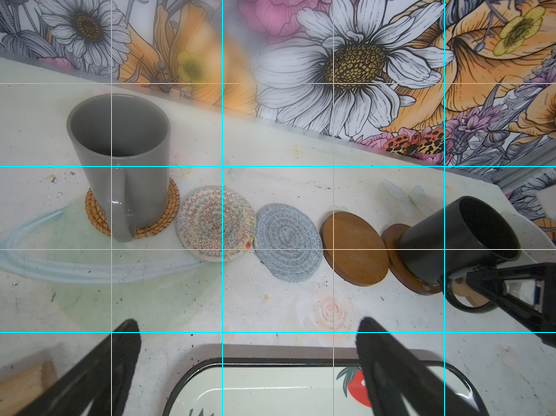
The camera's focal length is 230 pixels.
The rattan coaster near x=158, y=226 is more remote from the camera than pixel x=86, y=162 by 9.7cm.
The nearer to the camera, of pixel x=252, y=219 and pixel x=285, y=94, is pixel x=252, y=219.
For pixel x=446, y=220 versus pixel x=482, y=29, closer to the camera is pixel x=446, y=220.
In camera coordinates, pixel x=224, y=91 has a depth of 44.2cm.
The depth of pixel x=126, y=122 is 22.0cm.
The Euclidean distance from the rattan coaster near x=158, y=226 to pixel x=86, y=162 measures 11.2cm.
